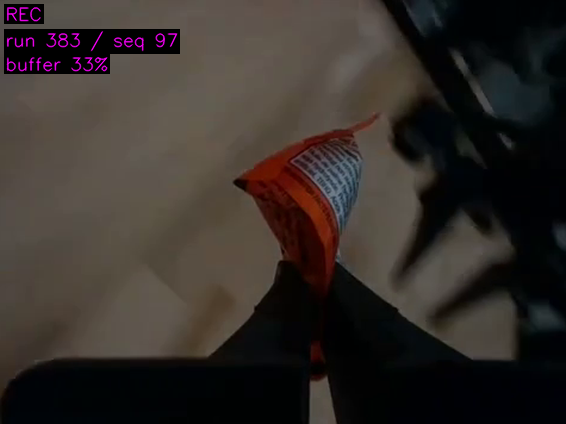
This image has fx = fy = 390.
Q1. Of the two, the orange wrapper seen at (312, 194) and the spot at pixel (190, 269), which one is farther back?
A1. the spot at pixel (190, 269)

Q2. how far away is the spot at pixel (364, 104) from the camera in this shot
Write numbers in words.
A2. four hundred fifty-two millimetres

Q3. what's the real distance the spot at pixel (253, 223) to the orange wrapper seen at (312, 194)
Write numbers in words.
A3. two hundred eleven millimetres

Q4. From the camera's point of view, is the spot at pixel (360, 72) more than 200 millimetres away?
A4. yes

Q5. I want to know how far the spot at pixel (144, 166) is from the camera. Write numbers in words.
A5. two hundred forty-eight millimetres

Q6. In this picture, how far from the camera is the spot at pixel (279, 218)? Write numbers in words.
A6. ninety millimetres

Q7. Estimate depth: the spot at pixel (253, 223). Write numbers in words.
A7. two hundred ninety-four millimetres

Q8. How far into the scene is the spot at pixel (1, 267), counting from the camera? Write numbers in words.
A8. one hundred eighty-five millimetres

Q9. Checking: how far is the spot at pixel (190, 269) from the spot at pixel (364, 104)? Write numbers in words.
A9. three hundred three millimetres

